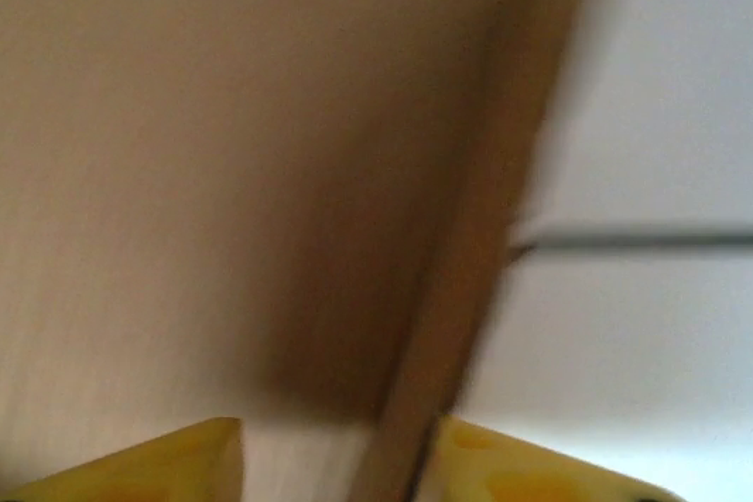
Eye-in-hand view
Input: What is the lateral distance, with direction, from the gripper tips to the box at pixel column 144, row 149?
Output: 3.9 cm left
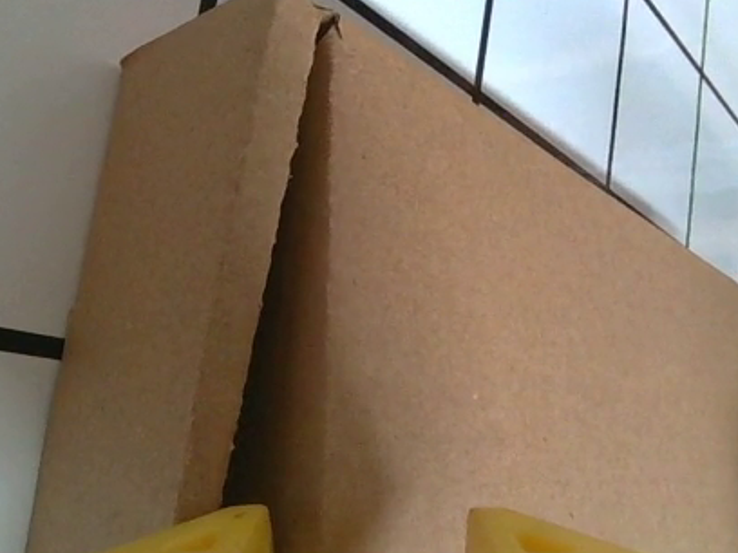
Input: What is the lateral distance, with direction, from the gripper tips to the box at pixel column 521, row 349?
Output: 3.1 cm right
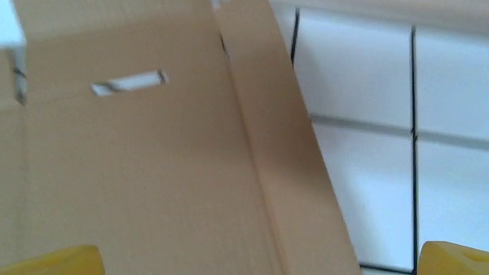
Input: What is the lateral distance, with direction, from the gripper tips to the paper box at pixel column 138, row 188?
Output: 8.2 cm left
